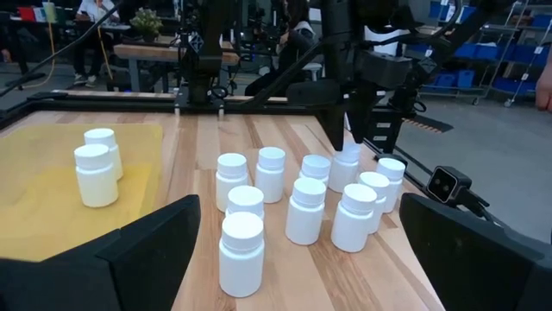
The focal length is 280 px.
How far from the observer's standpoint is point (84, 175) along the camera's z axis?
32.1 cm

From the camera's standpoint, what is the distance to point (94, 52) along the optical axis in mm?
3392

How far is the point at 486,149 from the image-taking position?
2.80 meters

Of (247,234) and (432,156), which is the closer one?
(247,234)

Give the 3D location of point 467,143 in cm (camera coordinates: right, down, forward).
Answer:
(198.1, -15.0, 290.2)

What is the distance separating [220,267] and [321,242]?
13.1 cm

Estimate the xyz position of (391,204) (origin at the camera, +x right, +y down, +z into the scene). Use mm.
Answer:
(159, 65, 391)

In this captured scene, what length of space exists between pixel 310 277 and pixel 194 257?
12.2cm

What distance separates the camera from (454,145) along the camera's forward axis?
2819 mm

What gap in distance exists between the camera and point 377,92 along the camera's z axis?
403 mm

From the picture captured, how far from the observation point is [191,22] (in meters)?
0.61

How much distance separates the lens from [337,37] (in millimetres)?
359

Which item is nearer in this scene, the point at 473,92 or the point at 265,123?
the point at 265,123

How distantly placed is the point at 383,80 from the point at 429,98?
5019 millimetres

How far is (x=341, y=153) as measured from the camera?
414 mm

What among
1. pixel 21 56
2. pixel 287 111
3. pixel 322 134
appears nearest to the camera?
pixel 322 134

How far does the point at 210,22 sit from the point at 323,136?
0.35 m

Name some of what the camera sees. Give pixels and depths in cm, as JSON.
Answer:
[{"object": "bottles", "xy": [307, 207], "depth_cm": 30.2}]
